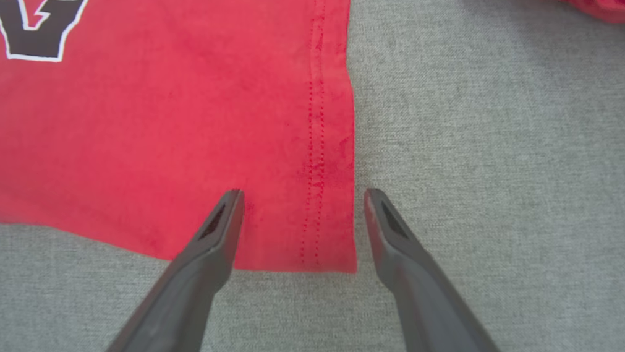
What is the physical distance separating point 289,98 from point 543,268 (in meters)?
0.12

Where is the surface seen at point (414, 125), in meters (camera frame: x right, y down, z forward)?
(0.044, -0.021, 0.129)

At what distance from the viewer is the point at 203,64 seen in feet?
0.44

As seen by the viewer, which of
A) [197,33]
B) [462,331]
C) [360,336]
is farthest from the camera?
[197,33]

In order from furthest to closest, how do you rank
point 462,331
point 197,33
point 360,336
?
point 197,33
point 360,336
point 462,331

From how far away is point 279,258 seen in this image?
12.0 cm

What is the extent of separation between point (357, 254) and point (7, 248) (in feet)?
0.51

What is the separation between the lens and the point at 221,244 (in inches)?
3.31

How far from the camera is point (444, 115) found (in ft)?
0.42

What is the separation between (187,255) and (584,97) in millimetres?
169

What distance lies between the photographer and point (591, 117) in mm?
125

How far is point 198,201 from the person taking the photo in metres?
0.12

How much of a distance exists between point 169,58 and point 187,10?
25 millimetres

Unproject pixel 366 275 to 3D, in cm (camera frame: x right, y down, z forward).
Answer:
(2.1, 3.8, 11.9)

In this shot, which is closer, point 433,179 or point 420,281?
point 420,281

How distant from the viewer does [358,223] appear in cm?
12.3

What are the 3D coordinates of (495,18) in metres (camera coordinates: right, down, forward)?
(0.087, -0.074, 0.138)

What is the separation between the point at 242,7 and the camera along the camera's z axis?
138mm

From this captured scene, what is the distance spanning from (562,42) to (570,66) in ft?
0.04

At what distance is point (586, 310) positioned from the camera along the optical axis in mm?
113

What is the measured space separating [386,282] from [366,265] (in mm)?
35

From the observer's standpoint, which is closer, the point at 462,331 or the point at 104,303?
the point at 462,331
